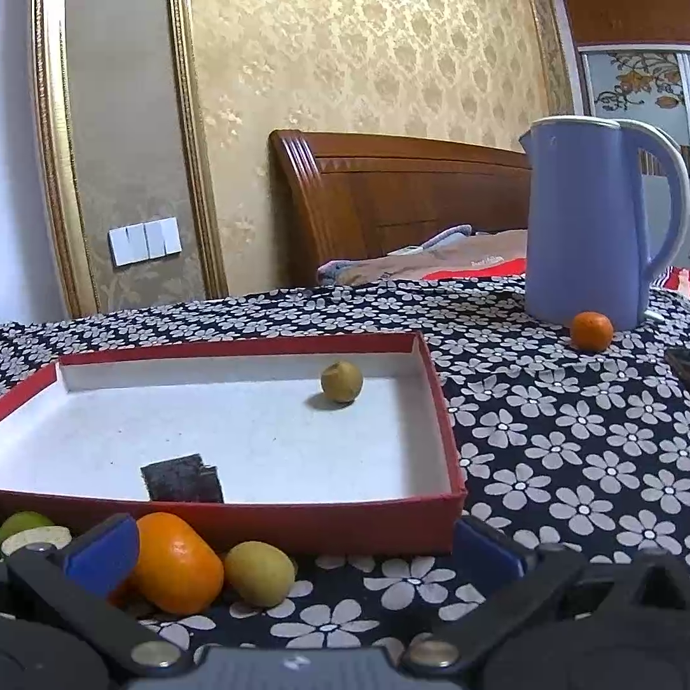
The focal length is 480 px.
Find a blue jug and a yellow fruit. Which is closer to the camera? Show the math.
Blue jug: pixel (589, 256), depth: about 40.8 cm
Yellow fruit: pixel (257, 570), depth: about 17.5 cm
Comparison: 17.5 < 40.8
Closer: yellow fruit
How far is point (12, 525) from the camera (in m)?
0.196
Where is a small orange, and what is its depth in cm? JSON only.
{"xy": [180, 572], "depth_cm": 16.4}
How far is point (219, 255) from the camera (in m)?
1.178
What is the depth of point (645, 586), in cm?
6.6
